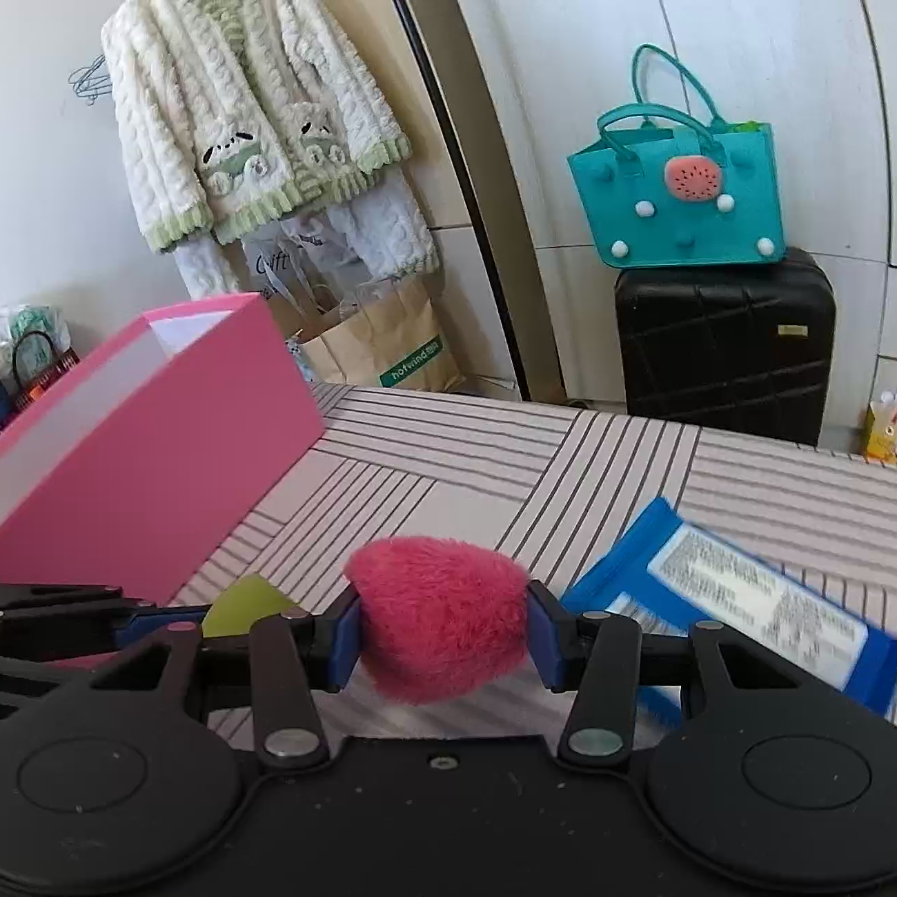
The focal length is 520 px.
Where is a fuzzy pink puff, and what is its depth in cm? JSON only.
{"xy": [443, 615], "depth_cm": 12.9}
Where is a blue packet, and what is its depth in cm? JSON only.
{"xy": [753, 608], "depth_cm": 15.6}
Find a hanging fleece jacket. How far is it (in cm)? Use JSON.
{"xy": [243, 125], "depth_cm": 71.8}
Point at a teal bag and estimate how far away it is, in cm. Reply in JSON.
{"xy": [677, 194], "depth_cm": 56.0}
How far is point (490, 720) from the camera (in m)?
0.173
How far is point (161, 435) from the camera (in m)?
0.249
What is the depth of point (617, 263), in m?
0.711
